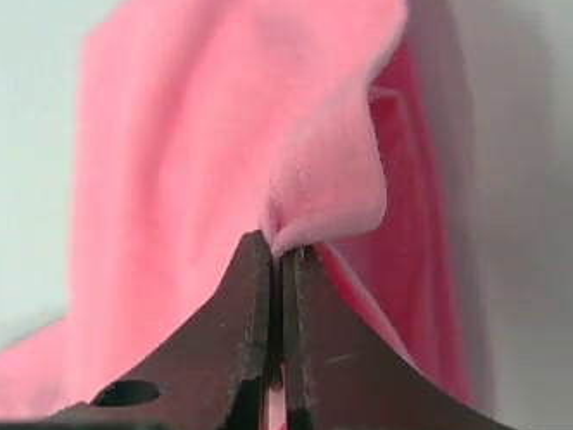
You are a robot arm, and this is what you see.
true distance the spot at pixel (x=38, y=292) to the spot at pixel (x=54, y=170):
7.6 cm.
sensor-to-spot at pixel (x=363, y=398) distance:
7.3 cm.
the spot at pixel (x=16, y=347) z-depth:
41.9 cm.
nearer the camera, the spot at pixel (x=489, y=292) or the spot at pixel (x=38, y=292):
The spot at pixel (x=489, y=292).
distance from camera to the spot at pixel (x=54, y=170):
41.1 cm.
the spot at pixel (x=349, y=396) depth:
7.3 cm.
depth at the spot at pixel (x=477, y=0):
20.4 cm.
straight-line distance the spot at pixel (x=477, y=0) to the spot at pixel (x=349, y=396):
16.4 cm.
